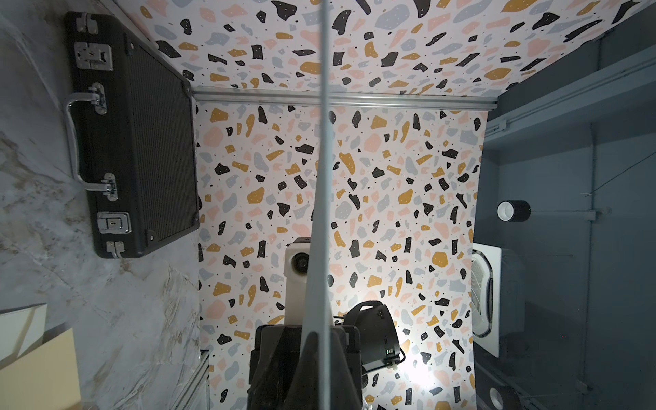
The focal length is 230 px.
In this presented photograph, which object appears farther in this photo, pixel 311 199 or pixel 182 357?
pixel 311 199

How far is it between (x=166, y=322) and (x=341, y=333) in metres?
0.464

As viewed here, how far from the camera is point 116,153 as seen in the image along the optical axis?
0.297m

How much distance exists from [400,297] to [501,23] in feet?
2.353

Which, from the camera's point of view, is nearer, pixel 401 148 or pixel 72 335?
pixel 72 335

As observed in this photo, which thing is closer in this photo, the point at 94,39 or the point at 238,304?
the point at 94,39

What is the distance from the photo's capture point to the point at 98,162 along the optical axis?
296 mm

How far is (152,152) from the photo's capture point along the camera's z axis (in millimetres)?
345

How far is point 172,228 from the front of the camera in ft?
1.303

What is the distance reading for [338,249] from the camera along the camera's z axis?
2.492ft

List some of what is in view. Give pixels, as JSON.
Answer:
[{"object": "envelope", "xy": [48, 375]}]

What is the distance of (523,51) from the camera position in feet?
1.672

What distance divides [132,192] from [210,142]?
0.410 meters

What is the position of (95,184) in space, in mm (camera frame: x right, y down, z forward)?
(-288, -35, 290)

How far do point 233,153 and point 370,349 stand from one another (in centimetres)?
62.0

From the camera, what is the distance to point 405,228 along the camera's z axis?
2.601 feet

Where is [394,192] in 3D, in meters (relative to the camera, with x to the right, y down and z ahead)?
(0.237, -0.067, 0.777)

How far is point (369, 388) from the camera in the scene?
2.629ft
